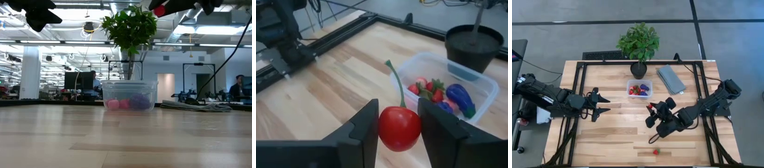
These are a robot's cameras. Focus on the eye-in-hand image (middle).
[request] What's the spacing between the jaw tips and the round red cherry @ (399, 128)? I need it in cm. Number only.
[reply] 2.2
